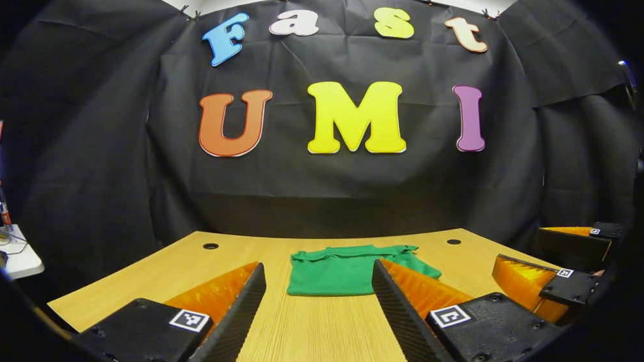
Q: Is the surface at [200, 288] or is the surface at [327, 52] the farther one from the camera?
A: the surface at [327, 52]
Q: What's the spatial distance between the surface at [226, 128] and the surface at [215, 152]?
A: about 11.6 cm
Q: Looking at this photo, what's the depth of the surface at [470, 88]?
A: about 65.4 cm
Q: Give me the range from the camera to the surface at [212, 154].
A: about 71.6 cm
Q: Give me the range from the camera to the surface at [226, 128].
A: about 71.7 cm
